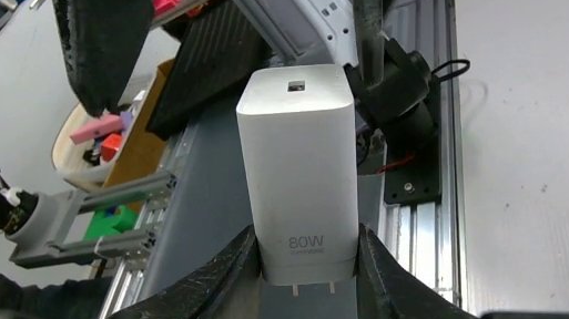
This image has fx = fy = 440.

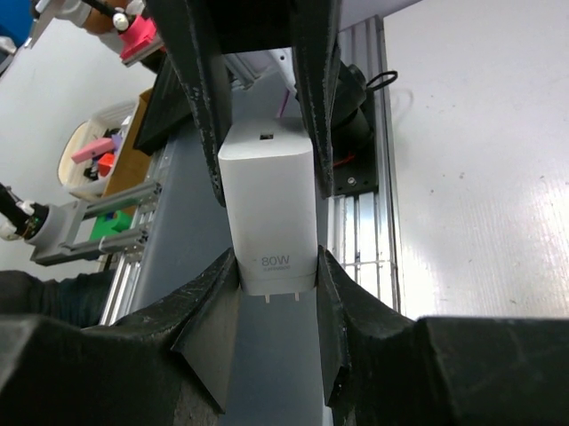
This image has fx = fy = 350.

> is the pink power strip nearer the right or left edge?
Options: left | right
left
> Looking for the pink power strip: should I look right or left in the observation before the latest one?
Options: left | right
left
